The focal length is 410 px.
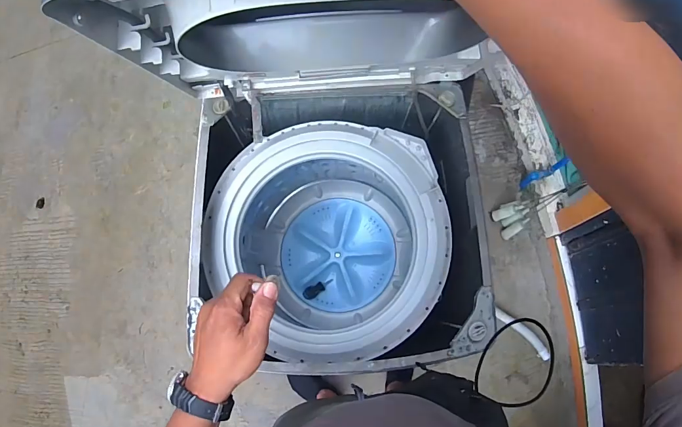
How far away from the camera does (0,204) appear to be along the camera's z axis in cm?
143.4

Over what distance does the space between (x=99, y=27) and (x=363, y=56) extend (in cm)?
41.7

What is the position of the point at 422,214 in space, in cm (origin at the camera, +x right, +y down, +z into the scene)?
(15.4, 0.4, 75.4)

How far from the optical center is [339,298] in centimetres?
114.4

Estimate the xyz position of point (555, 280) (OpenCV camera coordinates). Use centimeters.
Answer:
(84.0, 28.2, 141.6)

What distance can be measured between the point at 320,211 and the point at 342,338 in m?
0.56

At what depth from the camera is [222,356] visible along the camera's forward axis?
0.37 m

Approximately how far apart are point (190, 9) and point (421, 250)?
0.56 m

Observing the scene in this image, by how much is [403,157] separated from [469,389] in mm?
441

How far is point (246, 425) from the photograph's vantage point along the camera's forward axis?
1.29 meters

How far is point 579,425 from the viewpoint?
1.26m

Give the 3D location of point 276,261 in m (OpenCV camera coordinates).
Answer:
(-0.183, 0.141, 1.157)

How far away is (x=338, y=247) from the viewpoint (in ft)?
3.88

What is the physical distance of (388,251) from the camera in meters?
1.16

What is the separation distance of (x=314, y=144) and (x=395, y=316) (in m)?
0.37

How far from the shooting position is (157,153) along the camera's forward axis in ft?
5.10

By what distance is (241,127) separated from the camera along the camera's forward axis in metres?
0.83
